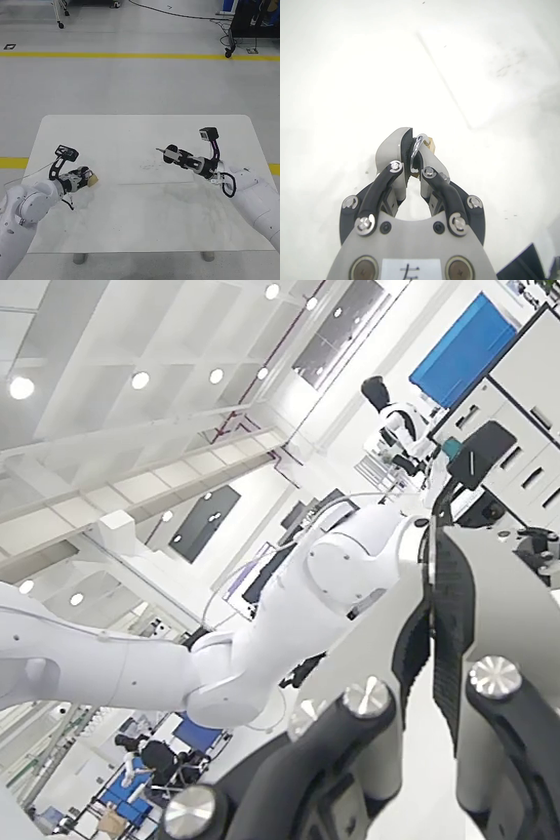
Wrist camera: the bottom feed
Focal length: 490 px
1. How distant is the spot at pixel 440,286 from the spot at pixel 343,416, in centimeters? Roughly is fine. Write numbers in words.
two hundred one centimetres
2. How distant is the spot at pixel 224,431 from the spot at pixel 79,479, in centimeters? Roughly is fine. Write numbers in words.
one hundred eighty-nine centimetres
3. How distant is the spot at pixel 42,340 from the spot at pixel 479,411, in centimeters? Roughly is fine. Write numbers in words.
three hundred seventy centimetres
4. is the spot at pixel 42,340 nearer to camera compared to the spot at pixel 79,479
yes
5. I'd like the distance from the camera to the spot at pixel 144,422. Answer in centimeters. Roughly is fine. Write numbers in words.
five hundred ninety-three centimetres
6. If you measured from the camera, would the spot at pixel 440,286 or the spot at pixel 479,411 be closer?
the spot at pixel 479,411
